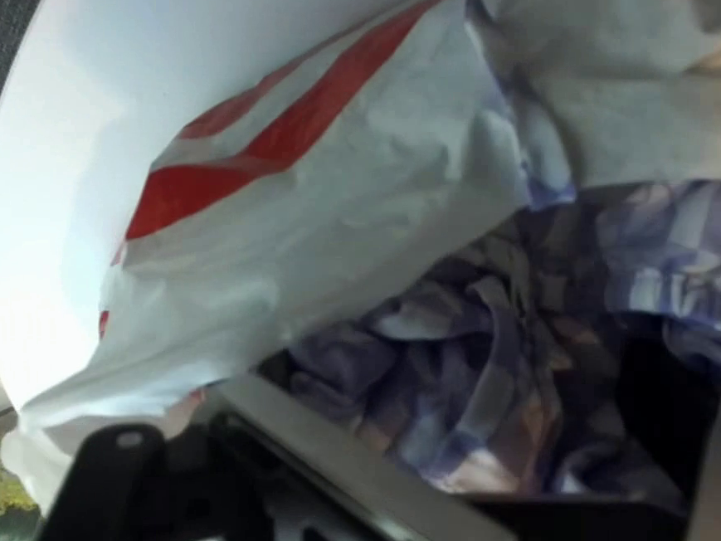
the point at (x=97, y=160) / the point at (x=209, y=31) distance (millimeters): 79
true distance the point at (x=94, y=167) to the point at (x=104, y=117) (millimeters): 27
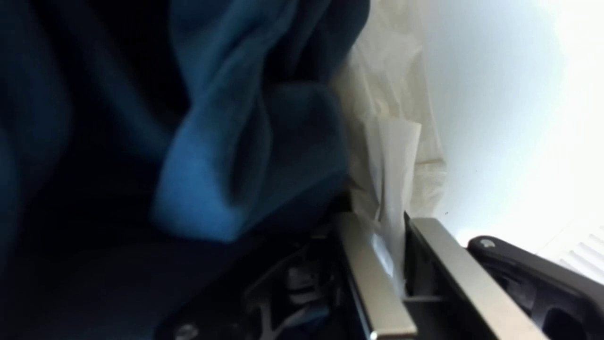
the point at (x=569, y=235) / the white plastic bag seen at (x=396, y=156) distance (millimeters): 126
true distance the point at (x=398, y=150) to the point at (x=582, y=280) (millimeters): 61
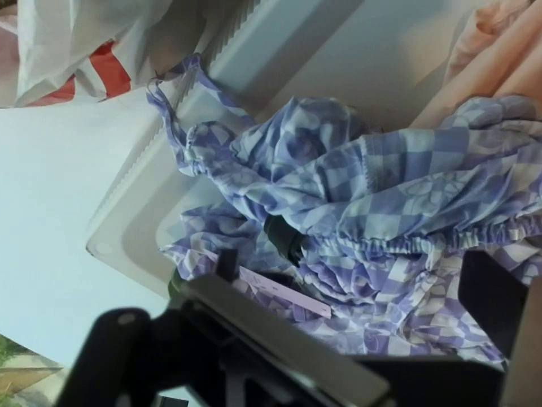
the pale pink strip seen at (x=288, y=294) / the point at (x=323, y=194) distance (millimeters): 106
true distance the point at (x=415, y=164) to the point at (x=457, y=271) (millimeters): 68
